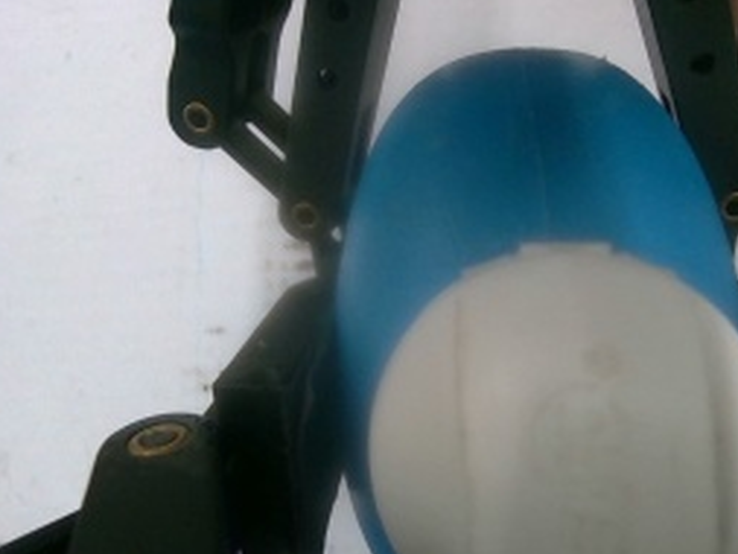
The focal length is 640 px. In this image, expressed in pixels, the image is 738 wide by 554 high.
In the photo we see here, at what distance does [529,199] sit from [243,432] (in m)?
0.041

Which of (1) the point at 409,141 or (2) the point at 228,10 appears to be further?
(2) the point at 228,10

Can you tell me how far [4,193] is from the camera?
394 millimetres

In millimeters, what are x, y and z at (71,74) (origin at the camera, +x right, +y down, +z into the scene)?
(-165, -114, 388)

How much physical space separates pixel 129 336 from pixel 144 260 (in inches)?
1.68

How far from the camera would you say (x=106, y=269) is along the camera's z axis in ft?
1.235

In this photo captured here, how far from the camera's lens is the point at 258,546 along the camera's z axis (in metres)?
0.078

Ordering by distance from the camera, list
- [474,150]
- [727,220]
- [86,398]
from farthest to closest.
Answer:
[86,398] > [727,220] > [474,150]

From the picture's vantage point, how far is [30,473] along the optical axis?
37.9 centimetres

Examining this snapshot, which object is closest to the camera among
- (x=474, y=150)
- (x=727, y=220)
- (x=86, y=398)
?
(x=474, y=150)

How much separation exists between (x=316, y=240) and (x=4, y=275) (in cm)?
34.0

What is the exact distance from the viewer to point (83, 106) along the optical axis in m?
0.386

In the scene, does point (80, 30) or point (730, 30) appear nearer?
point (730, 30)

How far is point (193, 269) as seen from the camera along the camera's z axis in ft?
1.196

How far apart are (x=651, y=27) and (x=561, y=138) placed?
1.33 inches

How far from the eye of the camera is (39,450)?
379 millimetres

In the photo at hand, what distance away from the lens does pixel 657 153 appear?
6.1 centimetres

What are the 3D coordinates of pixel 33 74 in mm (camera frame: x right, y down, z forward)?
(-187, -115, 394)

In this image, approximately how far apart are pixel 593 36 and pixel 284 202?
27.6cm

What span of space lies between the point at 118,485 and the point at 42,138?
0.372 metres

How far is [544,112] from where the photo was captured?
64mm

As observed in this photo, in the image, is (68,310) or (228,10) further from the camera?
(68,310)

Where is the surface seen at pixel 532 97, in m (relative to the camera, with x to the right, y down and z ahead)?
(0.017, -0.019, 0.066)
